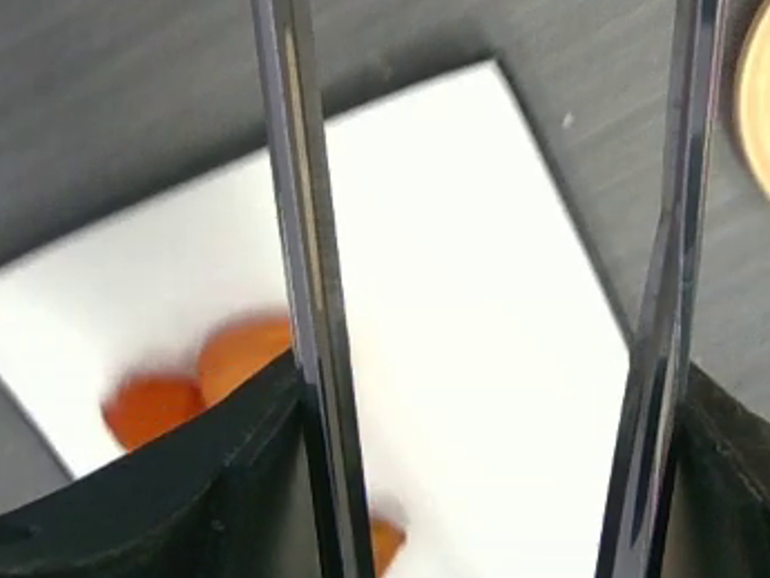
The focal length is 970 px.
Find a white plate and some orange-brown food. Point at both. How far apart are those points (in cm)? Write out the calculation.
White plate: pixel (485, 333), depth ≈ 35.2 cm
Orange-brown food: pixel (157, 400), depth ≈ 34.7 cm
Gap across the image ≈ 12.0 cm
Depth gap = 35.2 - 34.7 = 0.5 cm
Distance = √(gap across the image² + depth gap²) = √(12.0² + 0.5²) = 12.0 cm
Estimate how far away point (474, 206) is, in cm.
33.1
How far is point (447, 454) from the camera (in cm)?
37.0
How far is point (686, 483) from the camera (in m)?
0.10
